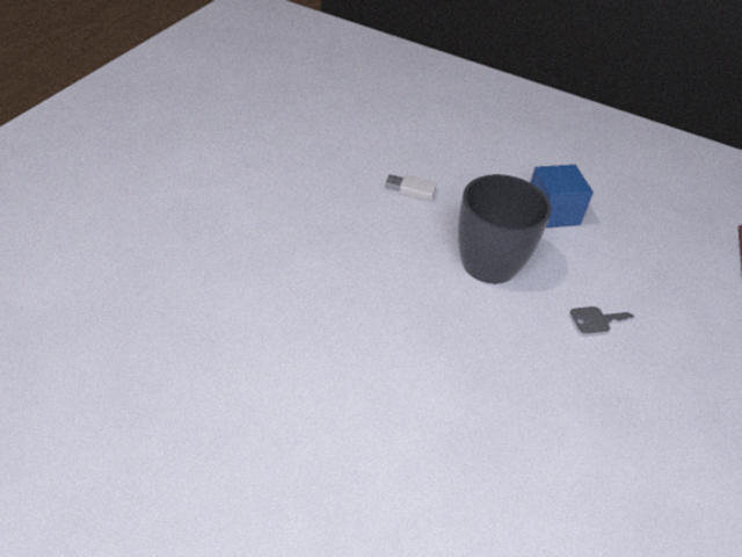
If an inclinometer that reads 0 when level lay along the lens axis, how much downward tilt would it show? 45 degrees
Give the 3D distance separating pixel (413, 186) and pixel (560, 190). 10.7 centimeters
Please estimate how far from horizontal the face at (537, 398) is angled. 0 degrees
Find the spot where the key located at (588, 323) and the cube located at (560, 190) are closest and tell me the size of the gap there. 8.0 centimeters
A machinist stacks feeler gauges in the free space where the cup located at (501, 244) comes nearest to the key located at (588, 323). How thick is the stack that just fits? 4.1 centimeters
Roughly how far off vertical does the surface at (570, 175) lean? 90 degrees
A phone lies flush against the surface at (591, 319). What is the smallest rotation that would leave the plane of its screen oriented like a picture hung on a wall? 90 degrees
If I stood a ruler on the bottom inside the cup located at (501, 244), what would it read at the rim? 5.2 centimeters
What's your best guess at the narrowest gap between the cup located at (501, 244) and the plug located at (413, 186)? 4.9 centimeters
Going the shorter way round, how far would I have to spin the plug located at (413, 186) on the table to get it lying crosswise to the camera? 16 degrees
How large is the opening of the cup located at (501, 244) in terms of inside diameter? 5.2 centimeters
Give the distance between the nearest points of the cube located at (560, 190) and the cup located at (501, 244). 3.0 centimeters
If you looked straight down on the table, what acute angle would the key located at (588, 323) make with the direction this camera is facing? 74 degrees
